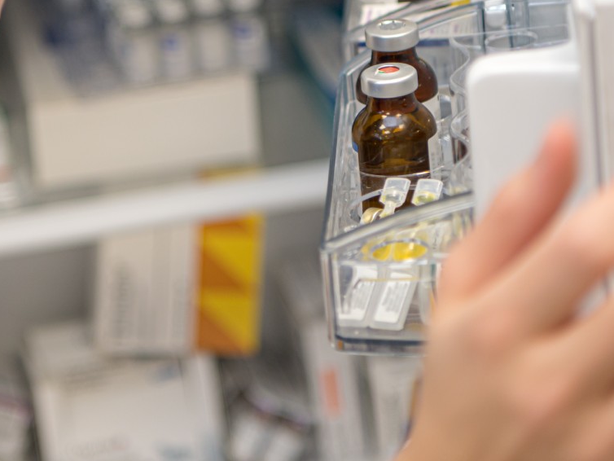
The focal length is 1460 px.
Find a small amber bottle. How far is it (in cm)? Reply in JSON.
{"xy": [392, 129], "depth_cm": 53.4}
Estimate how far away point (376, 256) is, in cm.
51.0
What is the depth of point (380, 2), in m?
0.633
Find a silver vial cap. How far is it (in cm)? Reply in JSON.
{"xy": [388, 80], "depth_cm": 52.0}
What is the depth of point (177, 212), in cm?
110.9
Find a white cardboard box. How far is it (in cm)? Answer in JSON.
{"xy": [127, 120], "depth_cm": 108.3}
